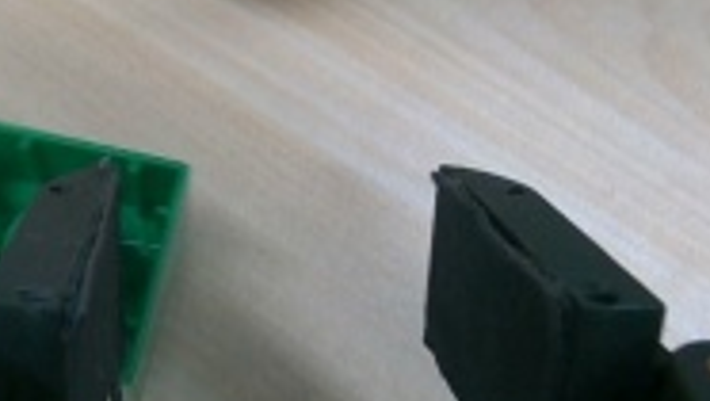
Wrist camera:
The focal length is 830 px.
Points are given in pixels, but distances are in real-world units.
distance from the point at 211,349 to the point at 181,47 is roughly 6 cm
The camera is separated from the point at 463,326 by 9 cm.
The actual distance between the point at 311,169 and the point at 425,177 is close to 2 cm.
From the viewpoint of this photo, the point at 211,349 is 13 cm away.
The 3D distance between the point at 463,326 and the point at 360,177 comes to 6 cm.
